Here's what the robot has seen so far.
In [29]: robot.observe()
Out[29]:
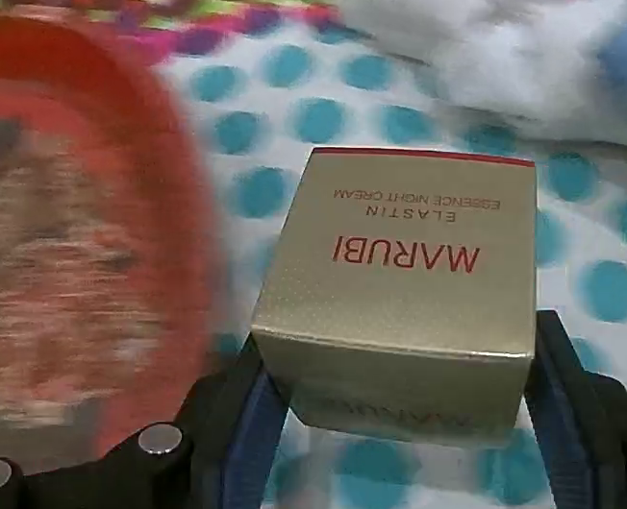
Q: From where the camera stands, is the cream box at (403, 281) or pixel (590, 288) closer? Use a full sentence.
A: In this photo, of the cream box at (403, 281) and pixel (590, 288), the one closer to the camera is the cream box at (403, 281).
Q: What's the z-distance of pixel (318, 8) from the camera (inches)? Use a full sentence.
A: In this image, the depth of pixel (318, 8) is roughly 10.9 in.
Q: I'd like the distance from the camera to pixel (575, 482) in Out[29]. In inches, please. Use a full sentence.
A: Pixel (575, 482) in Out[29] sits 3.0 in from the camera.
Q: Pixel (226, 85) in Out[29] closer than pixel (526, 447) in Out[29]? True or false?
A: False.
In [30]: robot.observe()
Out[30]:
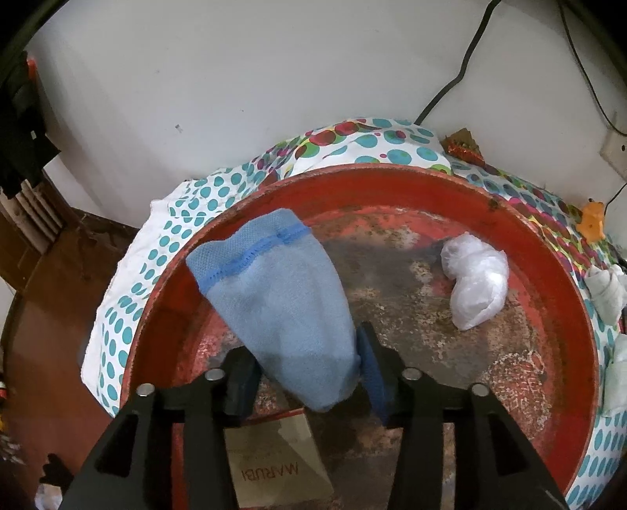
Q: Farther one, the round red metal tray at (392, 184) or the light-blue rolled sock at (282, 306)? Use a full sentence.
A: Between the round red metal tray at (392, 184) and the light-blue rolled sock at (282, 306), the greater distance from the camera belongs to the round red metal tray.
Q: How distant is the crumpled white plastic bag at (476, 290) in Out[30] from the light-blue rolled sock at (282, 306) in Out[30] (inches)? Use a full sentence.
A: The segment joining the light-blue rolled sock at (282, 306) in Out[30] and the crumpled white plastic bag at (476, 290) in Out[30] has a length of 4.3 in.
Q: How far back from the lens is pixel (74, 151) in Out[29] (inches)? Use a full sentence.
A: The camera sees pixel (74, 151) in Out[29] at a depth of 9.5 in.
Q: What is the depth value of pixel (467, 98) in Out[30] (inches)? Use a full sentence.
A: The camera sees pixel (467, 98) in Out[30] at a depth of 7.6 in.
